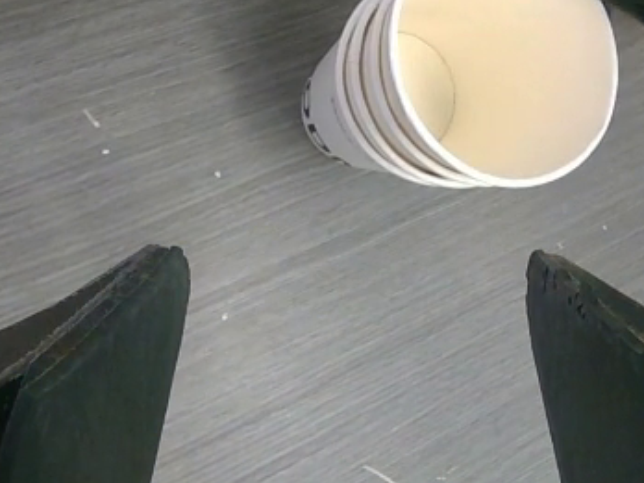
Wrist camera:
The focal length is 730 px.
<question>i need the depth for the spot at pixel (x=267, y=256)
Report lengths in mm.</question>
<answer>~387 mm</answer>
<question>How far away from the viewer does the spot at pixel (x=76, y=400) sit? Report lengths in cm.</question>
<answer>~9.7 cm</answer>
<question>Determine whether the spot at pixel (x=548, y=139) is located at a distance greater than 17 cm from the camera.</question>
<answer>yep</answer>
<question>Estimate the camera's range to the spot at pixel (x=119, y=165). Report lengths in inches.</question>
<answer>~14.3 in</answer>
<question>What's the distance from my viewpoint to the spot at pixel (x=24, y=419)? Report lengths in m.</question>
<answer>~0.082 m</answer>
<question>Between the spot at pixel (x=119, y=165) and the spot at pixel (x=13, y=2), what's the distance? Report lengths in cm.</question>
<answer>~9.2 cm</answer>
